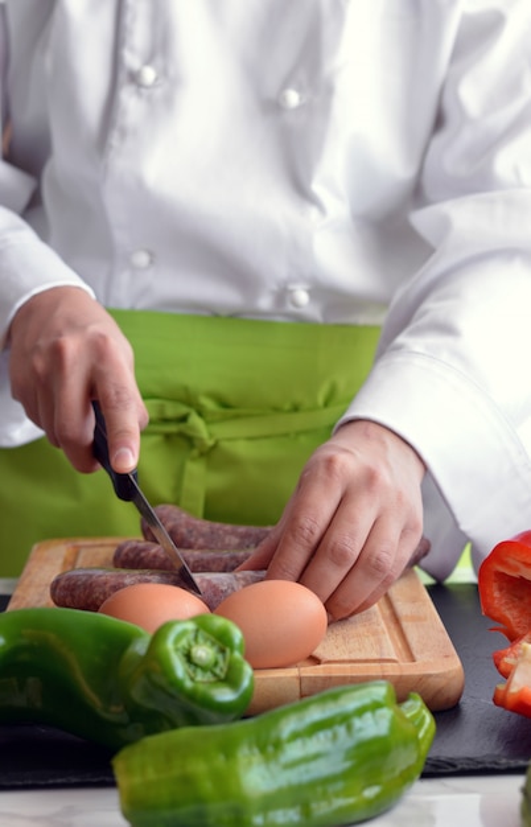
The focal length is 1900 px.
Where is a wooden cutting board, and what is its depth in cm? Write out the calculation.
Location: (341, 653)
Edges: (24, 570), (460, 669)
Span in pixels = √((460 − 24)² + (669 − 570)²) = 447 px
Actual span ≈ 22.9 cm
Depth = focal length × actual span / span in pixels = 1900 × 22.9 / 447 = 97.3 cm
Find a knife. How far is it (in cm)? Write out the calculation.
Location: (139, 501)
Edges: (93, 402), (201, 595)
Span in pixels = √((201 − 93)² + (595 − 402)²) = 221 px
Actual span ≈ 12.1 cm
Depth = focal length × actual span / span in pixels = 1900 × 12.1 / 221 = 104.0 cm
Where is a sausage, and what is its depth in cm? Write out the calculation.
Location: (119, 579)
Edges: (50, 587), (264, 576)
Span in pixels = √((264 − 50)² + (587 − 576)²) = 214 px
Actual span ≈ 11.2 cm
Depth = focal length × actual span / span in pixels = 1900 × 11.2 / 214 = 99.4 cm
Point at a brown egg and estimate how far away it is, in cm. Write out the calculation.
Location: (276, 621)
Edges: (219, 604), (324, 636)
Span in pixels = √((324 − 219)² + (636 − 604)²) = 110 px
Actual span ≈ 5.3 cm
Depth = focal length × actual span / span in pixels = 1900 × 5.3 / 110 = 91.5 cm
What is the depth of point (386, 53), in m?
1.211
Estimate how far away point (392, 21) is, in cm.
120.6
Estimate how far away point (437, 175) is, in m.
1.221
